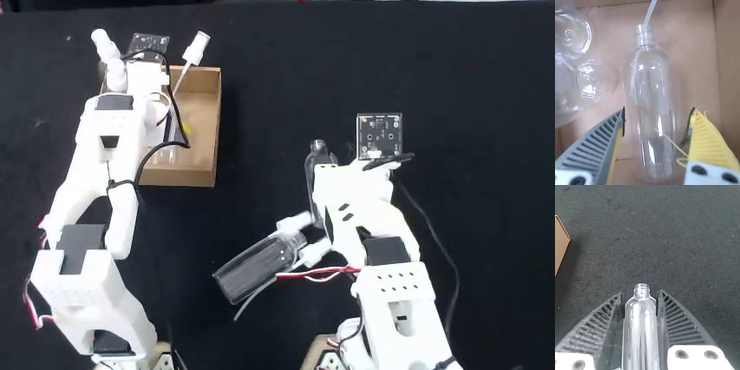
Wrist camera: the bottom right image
[INFO] the point at 593,348 camera depth: 0.087 m
[INFO] real distance the point at 612,294 to the point at 722,214: 0.228 m
[INFO] the point at 582,347 z distance from camera: 0.087 m
